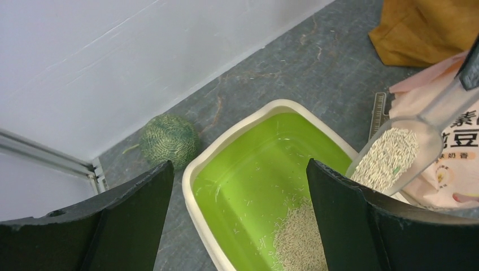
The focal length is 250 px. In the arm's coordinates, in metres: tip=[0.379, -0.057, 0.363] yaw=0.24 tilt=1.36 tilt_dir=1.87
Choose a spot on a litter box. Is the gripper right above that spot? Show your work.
Litter box: pixel (245, 180)
Where the gripper would land: (290, 229)
Gap right in the image ≈ -0.082 m
Gap up in the image ≈ 0.096 m
Image right, in the arm's axes = (cos(yaw), sin(yaw)) = (cos(0.24), sin(0.24)) = (0.971, 0.238)
Image up, in the arm's axes = (-sin(yaw), cos(yaw)) = (-0.238, 0.971)
Move = gap right · image right + gap up · image up = -0.082 · (0.971, 0.238) + 0.096 · (-0.238, 0.971) = (-0.102, 0.074) m
Goal = tip + move = (0.379, -0.057) + (-0.102, 0.074) = (0.277, 0.017) m
Length of the move = √((-0.102)² + 0.074²) = 0.126 m
Lined up (within 0.02 m)? 0.126 ≥ 0.02, so no
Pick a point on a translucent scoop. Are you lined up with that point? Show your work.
Translucent scoop: pixel (458, 96)
Where the gripper would land: (290, 229)
Gap right in the image ≈ 0.180 m
Gap up in the image ≈ 0.079 m
Image right, in the arm's axes = (cos(yaw), sin(yaw)) = (cos(0.24), sin(0.24)) = (0.971, 0.238)
Image up, in the arm's axes = (-sin(yaw), cos(yaw)) = (-0.238, 0.971)
Move = gap right · image right + gap up · image up = 0.180 · (0.971, 0.238) + 0.079 · (-0.238, 0.971) = (0.156, 0.120) m
Goal = tip + move = (0.379, -0.057) + (0.156, 0.120) = (0.535, 0.063) m
Length of the move = √(0.156² + 0.120²) = 0.197 m
Lined up (within 0.02 m)? 0.197 ≥ 0.02, so no
